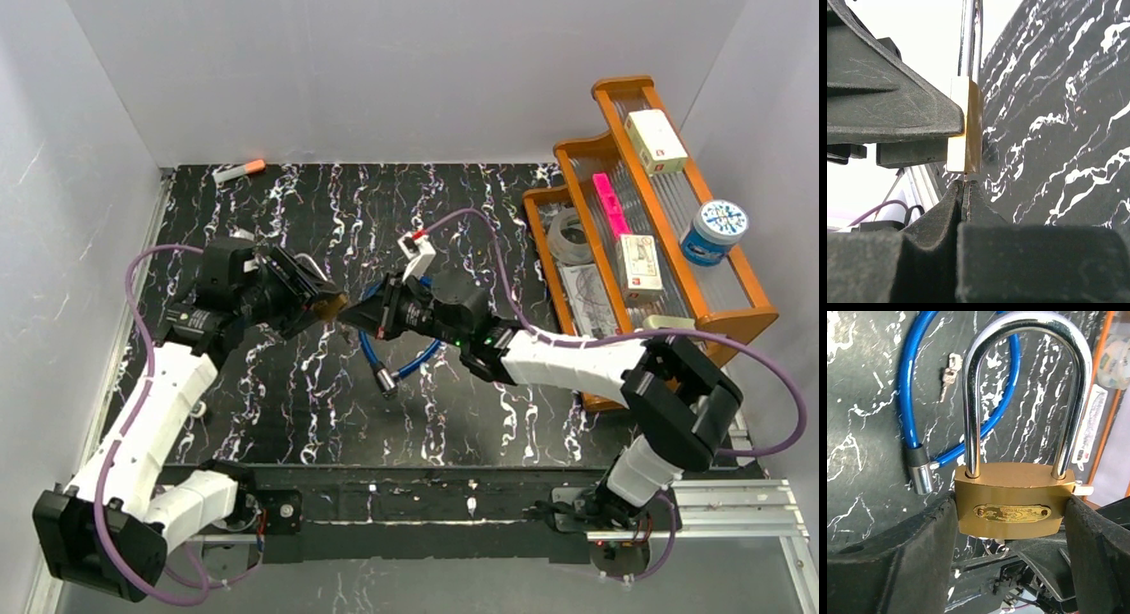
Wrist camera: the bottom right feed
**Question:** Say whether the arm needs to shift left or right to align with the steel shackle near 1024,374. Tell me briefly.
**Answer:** Right for the steel shackle near 1024,374.

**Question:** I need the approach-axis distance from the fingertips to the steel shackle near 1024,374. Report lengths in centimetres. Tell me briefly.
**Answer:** Still 30.5cm.

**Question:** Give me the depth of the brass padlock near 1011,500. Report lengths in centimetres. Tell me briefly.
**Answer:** The brass padlock near 1011,500 sits about 13.0cm away.

